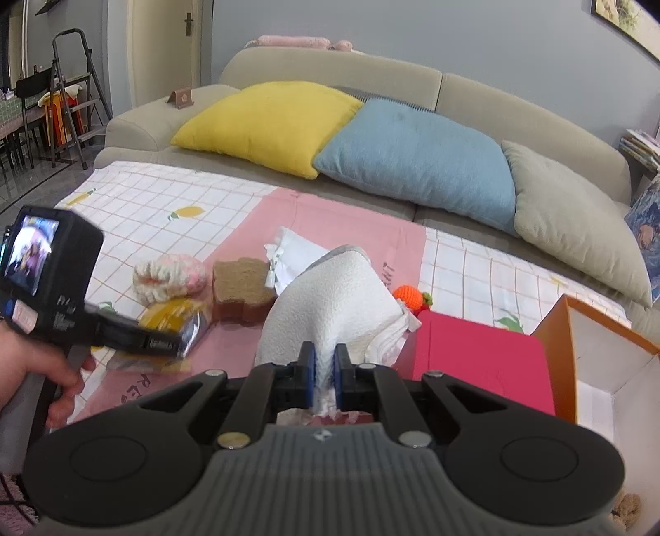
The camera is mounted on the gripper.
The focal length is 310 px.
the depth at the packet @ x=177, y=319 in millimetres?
286mm
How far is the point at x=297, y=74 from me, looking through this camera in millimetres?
1102mm
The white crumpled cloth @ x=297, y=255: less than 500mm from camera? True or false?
True
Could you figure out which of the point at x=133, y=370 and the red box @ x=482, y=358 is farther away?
The point at x=133, y=370
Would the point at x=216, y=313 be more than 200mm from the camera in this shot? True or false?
True
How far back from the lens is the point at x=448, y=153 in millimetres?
557mm
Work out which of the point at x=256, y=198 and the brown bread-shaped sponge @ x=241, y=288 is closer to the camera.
The brown bread-shaped sponge @ x=241, y=288
